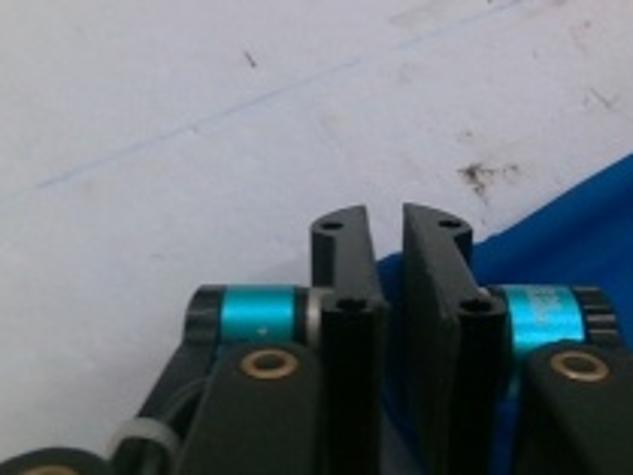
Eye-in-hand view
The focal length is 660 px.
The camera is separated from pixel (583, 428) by 0.062 meters.
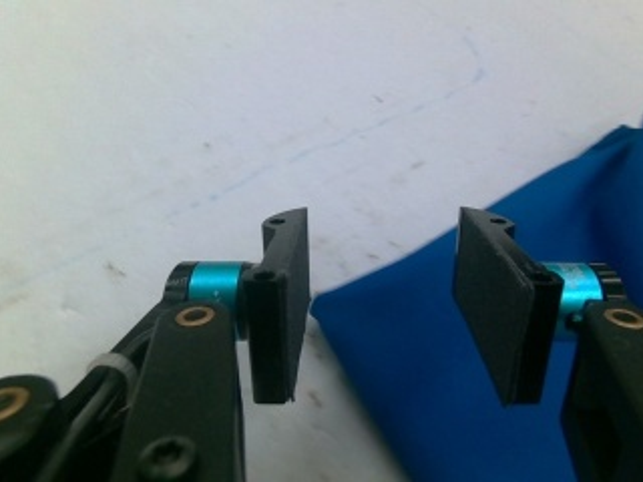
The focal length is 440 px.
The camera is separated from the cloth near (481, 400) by 0.118 meters.
